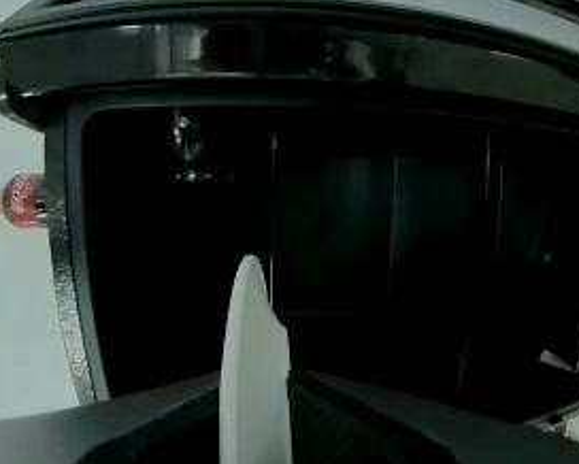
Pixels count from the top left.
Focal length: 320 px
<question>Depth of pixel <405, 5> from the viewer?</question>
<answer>I'd say 15 cm.</answer>
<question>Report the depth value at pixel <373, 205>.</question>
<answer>Depth: 54 cm.</answer>
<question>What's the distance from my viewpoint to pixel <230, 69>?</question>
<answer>It's about 17 cm away.</answer>
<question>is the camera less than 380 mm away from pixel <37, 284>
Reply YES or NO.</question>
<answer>NO</answer>
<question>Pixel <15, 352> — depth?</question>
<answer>It's about 59 cm away.</answer>
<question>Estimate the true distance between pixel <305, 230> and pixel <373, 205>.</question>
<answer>I'd say 12 cm.</answer>
